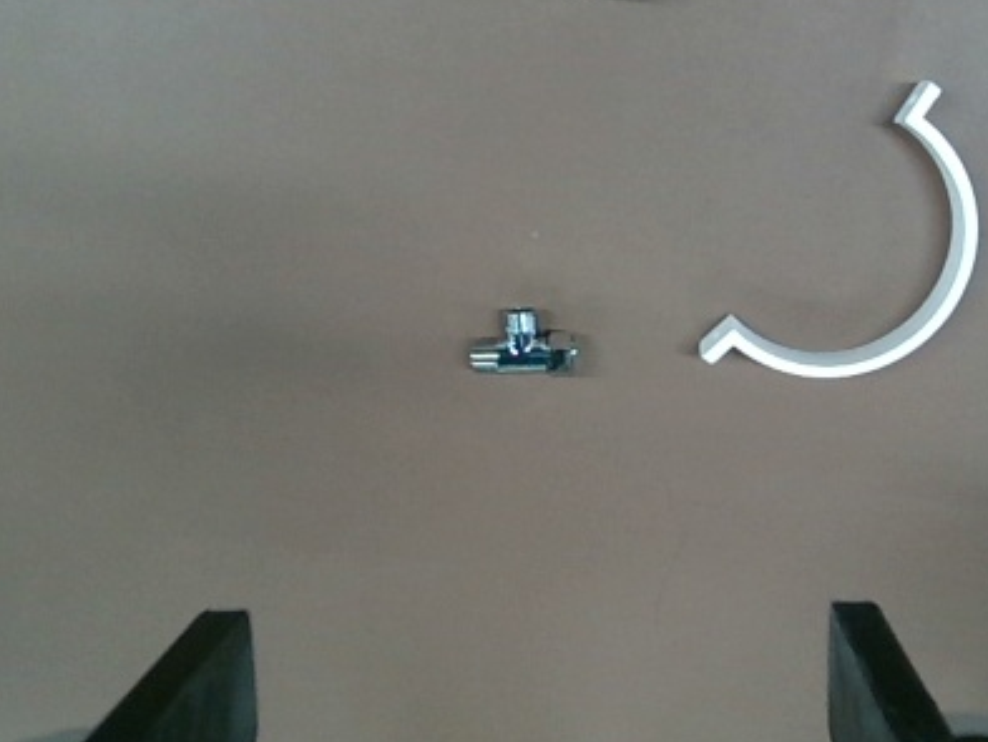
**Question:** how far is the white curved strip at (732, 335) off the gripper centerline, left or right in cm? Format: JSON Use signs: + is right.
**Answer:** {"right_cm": 7.9}

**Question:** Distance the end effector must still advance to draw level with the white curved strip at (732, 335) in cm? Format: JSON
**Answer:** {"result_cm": 38.0}

